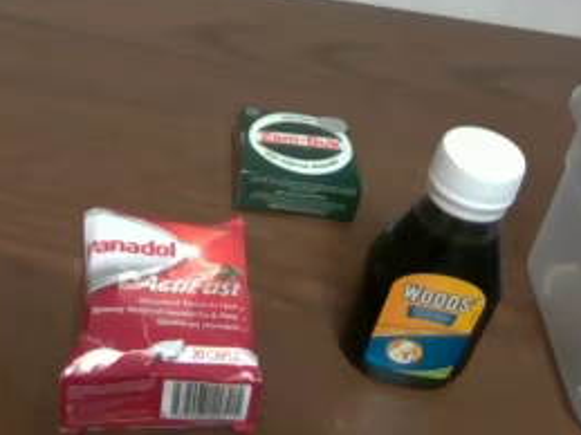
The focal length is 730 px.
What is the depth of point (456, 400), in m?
0.30
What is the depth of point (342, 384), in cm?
29.4
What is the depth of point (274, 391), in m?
0.29
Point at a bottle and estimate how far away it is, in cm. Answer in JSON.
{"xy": [434, 290], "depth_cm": 26.4}
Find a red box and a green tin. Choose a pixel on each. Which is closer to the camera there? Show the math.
Red box: pixel (167, 324), depth: about 25.9 cm
Green tin: pixel (299, 160), depth: about 37.2 cm
Comparison: 25.9 < 37.2
Closer to the camera: red box
